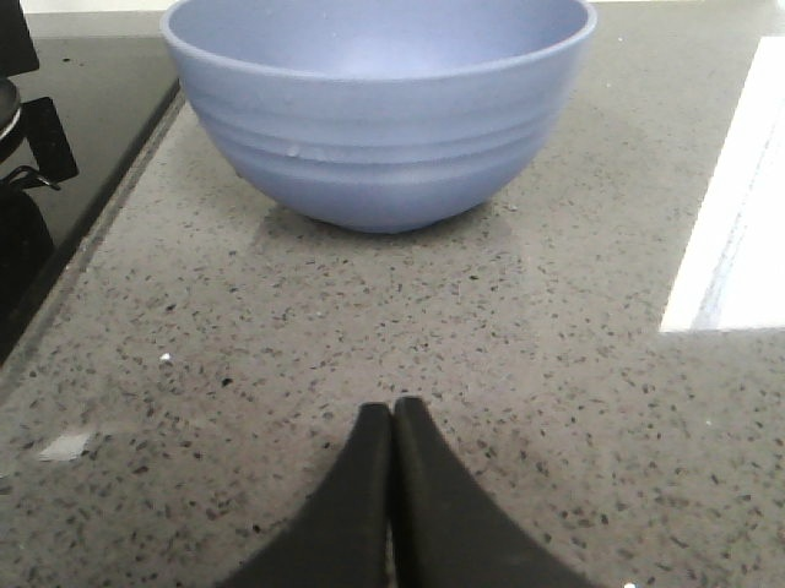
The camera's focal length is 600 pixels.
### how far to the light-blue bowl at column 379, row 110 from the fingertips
3.7 inches.

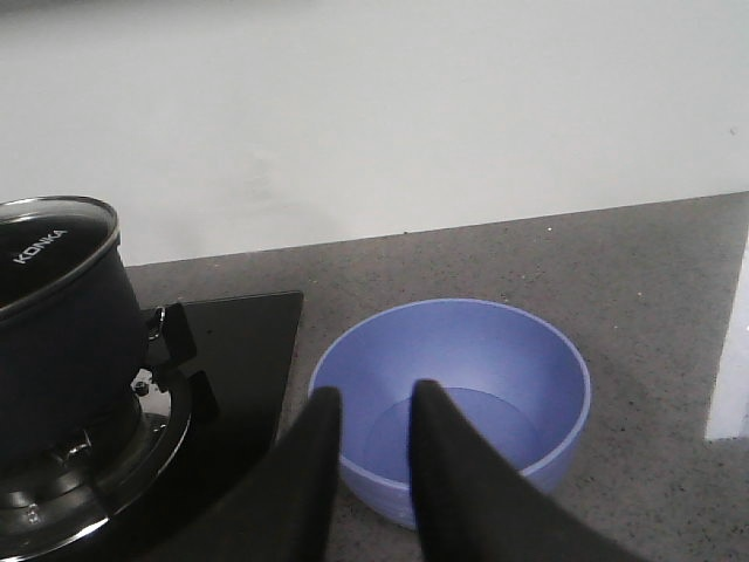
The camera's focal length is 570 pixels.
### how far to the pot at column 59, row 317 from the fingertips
9.5 inches.

